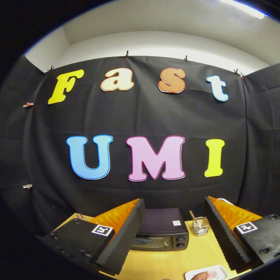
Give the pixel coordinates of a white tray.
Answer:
(220,271)

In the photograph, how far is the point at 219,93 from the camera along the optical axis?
0.693 m

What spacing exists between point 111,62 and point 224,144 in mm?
1056

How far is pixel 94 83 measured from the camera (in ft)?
2.420

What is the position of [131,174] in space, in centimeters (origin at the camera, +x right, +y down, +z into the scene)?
(-5.3, 22.3, 69.1)

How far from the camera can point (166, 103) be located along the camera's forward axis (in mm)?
705

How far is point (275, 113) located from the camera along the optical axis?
438 millimetres

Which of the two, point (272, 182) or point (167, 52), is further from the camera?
point (167, 52)

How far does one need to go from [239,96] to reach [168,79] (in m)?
0.583

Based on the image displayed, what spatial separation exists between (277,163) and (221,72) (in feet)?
3.034

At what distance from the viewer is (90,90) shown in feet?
2.406

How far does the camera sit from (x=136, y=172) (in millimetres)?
690

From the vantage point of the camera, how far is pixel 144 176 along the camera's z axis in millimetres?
686

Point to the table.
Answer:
(164, 265)

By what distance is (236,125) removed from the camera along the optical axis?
68.0 cm

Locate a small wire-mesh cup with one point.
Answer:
[200, 226]

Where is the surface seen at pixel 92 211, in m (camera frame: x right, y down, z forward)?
(-0.378, 0.544, 0.690)

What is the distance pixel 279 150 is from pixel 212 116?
1.858ft
